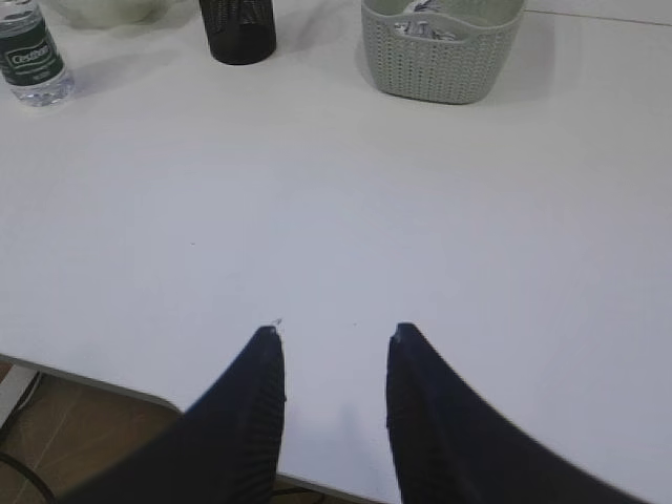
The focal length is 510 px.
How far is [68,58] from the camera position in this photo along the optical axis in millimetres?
613

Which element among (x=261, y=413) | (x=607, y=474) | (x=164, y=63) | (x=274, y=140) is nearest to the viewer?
(x=261, y=413)

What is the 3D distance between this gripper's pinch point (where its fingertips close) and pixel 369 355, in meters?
0.246

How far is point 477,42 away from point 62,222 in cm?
39.6

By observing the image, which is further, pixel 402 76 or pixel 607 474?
pixel 402 76

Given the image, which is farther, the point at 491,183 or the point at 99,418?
the point at 491,183

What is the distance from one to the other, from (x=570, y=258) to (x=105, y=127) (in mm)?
455

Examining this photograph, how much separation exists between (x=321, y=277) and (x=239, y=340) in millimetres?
78

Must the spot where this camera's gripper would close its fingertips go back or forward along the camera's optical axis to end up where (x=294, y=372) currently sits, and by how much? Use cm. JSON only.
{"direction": "forward", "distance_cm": 23.1}

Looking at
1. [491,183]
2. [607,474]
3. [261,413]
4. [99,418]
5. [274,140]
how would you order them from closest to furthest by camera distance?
[261,413], [607,474], [99,418], [491,183], [274,140]

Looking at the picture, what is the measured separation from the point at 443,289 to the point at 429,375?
30.6 cm

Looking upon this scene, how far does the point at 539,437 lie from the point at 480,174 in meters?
0.231

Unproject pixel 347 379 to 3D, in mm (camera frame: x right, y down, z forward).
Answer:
(6, 100, 348)

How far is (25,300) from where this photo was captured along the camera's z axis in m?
0.399

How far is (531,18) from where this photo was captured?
2.071 ft

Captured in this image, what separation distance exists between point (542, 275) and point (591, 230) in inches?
2.60

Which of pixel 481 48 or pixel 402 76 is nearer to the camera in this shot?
pixel 481 48

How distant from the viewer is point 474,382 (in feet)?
1.127

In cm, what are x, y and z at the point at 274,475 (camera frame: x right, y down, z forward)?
(-1.3, 4.9, 10.5)

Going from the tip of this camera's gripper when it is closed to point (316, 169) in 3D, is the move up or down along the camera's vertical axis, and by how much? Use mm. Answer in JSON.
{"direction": "up", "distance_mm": 83}

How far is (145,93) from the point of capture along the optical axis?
22.16 inches

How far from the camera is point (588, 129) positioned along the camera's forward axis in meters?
0.500

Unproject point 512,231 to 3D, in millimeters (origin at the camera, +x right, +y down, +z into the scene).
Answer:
(144, 0, 424)

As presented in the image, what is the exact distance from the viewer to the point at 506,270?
39.9cm

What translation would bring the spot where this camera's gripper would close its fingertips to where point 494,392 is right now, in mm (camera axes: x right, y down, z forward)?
(103, 80, 218)

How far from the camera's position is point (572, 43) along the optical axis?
1.948 ft

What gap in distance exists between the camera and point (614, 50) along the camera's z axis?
1.902ft
